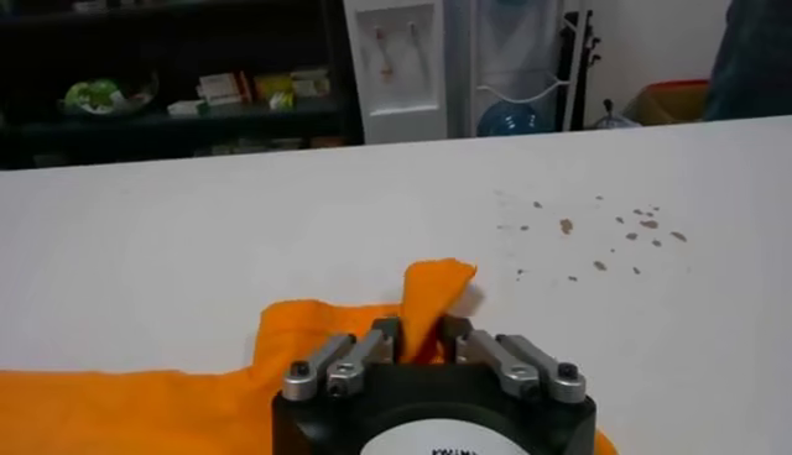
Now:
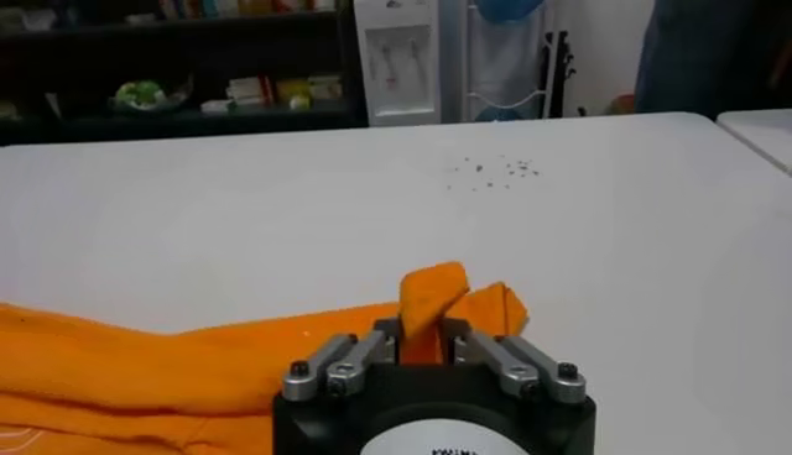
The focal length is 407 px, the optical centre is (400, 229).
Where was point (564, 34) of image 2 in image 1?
[590, 13]
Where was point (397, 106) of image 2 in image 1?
[395, 103]
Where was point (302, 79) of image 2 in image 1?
[284, 74]
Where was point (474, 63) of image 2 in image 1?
[482, 51]
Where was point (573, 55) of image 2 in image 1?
[599, 38]
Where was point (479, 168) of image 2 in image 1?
[569, 228]
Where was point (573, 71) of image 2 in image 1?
[597, 57]
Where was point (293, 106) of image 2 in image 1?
[274, 106]
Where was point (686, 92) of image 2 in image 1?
out of view
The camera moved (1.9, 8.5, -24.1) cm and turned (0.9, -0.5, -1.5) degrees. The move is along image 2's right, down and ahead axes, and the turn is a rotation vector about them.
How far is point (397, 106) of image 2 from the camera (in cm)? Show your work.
Match in image 1: (395, 103)
Lens distortion: small
With the camera's turn undone = (395, 103) rotated by (-0.9, 0.5, 1.5) degrees = (402, 110)
Parallax in x = 402 - 397 = 5 px, too small to triangulate
Depth ≈ 165.1 cm
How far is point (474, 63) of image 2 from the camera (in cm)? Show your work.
Match in image 1: (482, 51)
Lens distortion: small
With the camera's turn undone = (482, 51) rotated by (-0.9, 0.5, 1.5) degrees = (490, 60)
Parallax in x = 490 - 474 = 16 px
Pixels from centre = 490 - 400 = 90 px
Depth = (focal length × move right - pixels from centre × move ahead) / parallax = (407 × 1.9 - 90 × (-24.1)) / 16 = (773.3 - (-2169)) / 16 = 2942.3 / 16 = 183.9 cm
